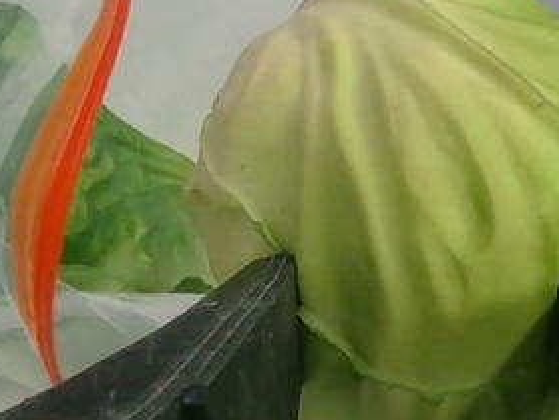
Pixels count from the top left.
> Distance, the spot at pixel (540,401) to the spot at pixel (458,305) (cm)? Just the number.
2.3
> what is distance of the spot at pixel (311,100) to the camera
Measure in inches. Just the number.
5.4
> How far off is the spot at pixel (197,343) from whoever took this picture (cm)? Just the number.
10.7
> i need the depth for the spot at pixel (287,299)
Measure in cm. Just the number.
13.2
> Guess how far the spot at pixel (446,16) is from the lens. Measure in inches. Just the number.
5.6
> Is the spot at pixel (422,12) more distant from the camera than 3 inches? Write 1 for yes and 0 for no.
1
